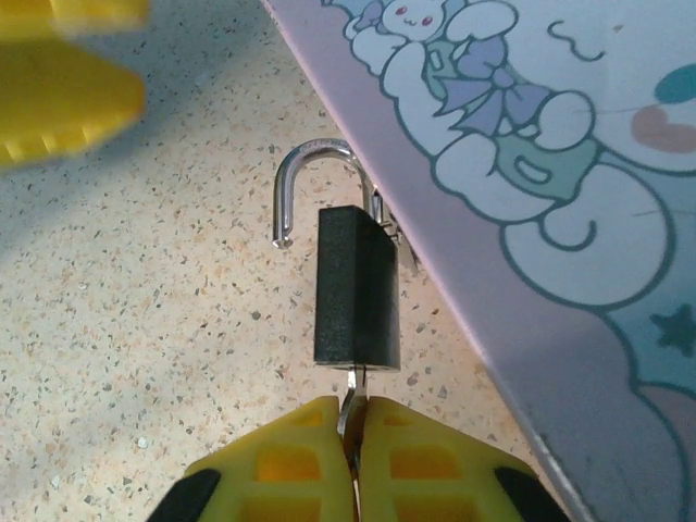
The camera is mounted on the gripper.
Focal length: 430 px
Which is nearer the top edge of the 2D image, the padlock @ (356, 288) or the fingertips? The padlock @ (356, 288).
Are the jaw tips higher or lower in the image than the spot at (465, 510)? Higher.
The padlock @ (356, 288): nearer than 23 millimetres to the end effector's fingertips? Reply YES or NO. NO.
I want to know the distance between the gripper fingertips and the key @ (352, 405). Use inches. 0.5
